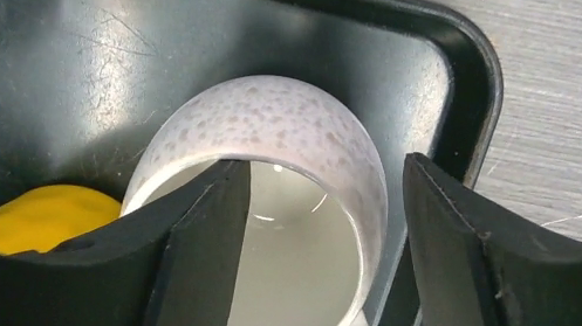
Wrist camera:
1. Lateral offset direction of the black tray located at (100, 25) relative to the TCP: left or right?
left
2. Fingertips: closer than 0.026 meters to the cream-white cup?
no
3. Can you tell how far the black tray is from the camera, in m?
around 0.206 meters
